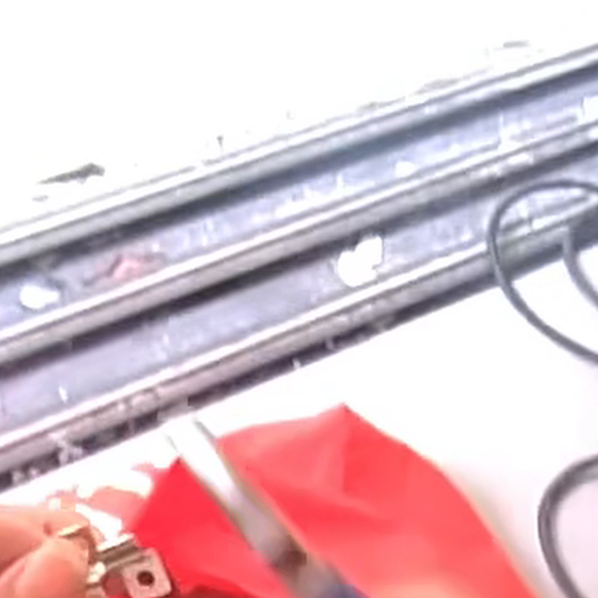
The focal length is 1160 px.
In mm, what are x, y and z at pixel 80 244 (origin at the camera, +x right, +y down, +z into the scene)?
(-143, -36, 750)

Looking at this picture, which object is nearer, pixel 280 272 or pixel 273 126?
pixel 280 272

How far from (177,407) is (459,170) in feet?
0.947

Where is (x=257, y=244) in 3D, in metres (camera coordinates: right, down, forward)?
(-0.028, -0.037, 0.781)

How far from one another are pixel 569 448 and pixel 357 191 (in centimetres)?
22.8

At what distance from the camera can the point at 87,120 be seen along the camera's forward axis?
0.841m

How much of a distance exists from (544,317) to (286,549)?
46.7 cm

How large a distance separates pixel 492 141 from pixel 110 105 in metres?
0.287

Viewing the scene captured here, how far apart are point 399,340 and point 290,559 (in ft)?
1.371

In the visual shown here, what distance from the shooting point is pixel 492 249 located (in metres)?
0.801

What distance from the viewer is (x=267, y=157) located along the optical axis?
0.815 metres

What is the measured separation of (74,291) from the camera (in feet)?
2.412

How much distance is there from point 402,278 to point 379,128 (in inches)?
4.97

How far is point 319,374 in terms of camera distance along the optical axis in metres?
0.737

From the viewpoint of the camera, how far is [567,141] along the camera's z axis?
0.878 metres

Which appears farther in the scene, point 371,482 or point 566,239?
point 566,239

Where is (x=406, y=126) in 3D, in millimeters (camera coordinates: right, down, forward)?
(78, -127, 857)

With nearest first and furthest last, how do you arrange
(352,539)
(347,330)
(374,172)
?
(352,539), (347,330), (374,172)

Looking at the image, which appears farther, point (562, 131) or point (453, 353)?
point (562, 131)

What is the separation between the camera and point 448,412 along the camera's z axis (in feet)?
2.419

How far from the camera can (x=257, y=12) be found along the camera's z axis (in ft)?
3.094

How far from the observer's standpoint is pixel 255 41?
92.1 centimetres

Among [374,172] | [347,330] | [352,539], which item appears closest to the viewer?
[352,539]
